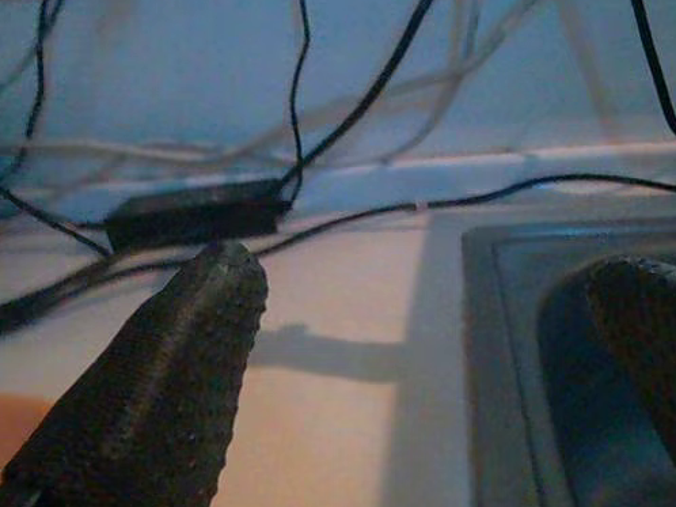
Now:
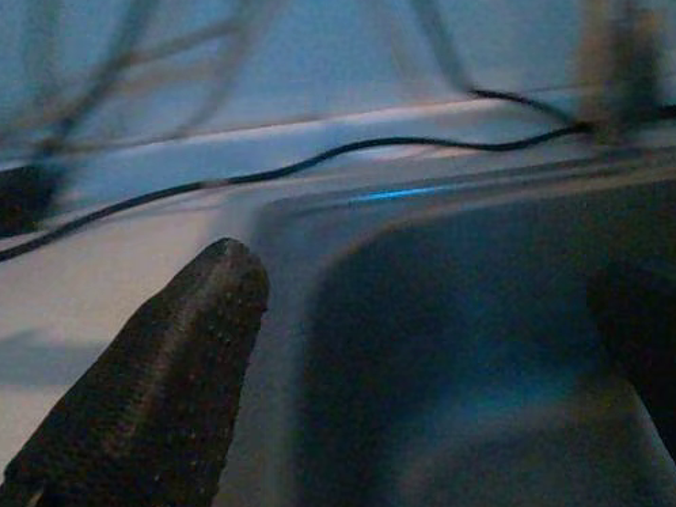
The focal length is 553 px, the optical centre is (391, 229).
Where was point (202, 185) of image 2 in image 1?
[406, 206]
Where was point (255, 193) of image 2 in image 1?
[456, 218]
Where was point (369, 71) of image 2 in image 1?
[571, 110]
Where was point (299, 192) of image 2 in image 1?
[497, 219]
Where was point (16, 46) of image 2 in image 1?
[271, 79]
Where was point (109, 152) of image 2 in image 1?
[328, 172]
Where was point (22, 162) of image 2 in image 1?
[258, 176]
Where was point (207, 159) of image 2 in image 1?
[411, 183]
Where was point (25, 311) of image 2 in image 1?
[280, 307]
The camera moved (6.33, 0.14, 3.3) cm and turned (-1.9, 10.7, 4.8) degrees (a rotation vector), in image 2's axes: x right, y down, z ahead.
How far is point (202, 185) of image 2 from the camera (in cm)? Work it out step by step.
Match in image 1: (406, 206)
Lens distortion: small
Corrected for the turn = (406, 206) rotated by (1.9, -10.7, -4.8) degrees = (299, 190)
Shift in x = 299 - 202 = 97 px
Pixels from centre = 299 - 391 = -92 px
Depth = (focal length * move right - pixels from centre * move ahead) / shift = (553 * 6.33 - (-92) * 3.3) / 97 = (3500.49 - (-303.6)) / 97 = 3804.09 / 97 = 39.2 cm
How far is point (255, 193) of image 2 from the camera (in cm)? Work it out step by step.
Match in image 1: (456, 218)
Lens distortion: small
Corrected for the turn = (456, 218) rotated by (1.9, -10.7, -4.8) degrees = (351, 199)
Shift in x = 351 - 255 = 96 px
Pixels from centre = 351 - 391 = -40 px
Depth = (focal length * move right - pixels from centre * move ahead) / shift = (553 * 6.33 - (-40) * 3.3) / 96 = (3500.49 - (-132)) / 96 = 3632.49 / 96 = 37.8 cm
